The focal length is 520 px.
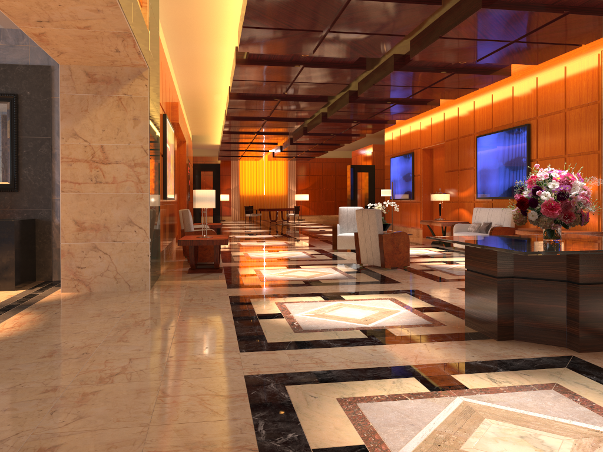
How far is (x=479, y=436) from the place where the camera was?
2402 mm

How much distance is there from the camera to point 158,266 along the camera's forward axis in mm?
7454

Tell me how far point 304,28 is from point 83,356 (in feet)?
15.4

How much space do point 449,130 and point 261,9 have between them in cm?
874

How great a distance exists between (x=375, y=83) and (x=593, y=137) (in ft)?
12.4

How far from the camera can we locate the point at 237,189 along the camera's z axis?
100 ft

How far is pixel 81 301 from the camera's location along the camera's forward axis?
573cm

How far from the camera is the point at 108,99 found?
6.34m

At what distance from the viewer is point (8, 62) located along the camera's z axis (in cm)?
714

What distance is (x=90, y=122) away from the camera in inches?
248

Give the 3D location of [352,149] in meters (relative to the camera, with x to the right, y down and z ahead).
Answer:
(3.04, -3.31, 31.15)

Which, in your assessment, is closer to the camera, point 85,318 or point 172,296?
point 85,318

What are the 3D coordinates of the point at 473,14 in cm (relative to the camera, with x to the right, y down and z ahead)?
(203, -224, 614)

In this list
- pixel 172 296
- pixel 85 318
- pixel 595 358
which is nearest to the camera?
pixel 595 358

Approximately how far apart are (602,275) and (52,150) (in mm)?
6728

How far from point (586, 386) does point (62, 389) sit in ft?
10.0

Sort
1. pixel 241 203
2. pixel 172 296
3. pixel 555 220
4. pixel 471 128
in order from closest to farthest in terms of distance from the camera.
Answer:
pixel 555 220 < pixel 172 296 < pixel 471 128 < pixel 241 203

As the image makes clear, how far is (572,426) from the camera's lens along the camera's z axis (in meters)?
2.50

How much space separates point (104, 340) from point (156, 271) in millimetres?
3065

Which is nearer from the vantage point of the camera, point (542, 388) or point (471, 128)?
point (542, 388)

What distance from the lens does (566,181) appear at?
4.17 metres

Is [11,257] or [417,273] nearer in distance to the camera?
[11,257]

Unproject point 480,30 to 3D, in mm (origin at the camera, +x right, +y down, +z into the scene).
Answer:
(2305, -2249, 6730)
